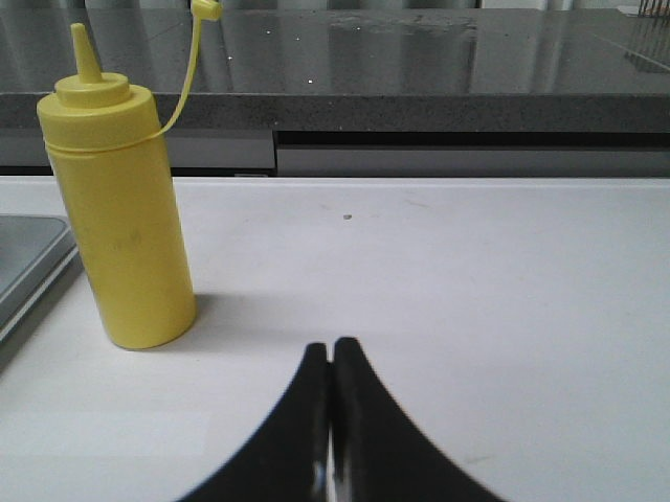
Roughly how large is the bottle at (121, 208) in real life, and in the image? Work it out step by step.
Physical size ~ 19.9 cm
Edge pixels: (74, 24), (157, 345)
Size in pixels = sqrt((157 - 74)**2 + (345 - 24)**2) = 332 px
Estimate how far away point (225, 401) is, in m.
0.312
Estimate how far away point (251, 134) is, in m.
0.568
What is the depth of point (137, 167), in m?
0.287
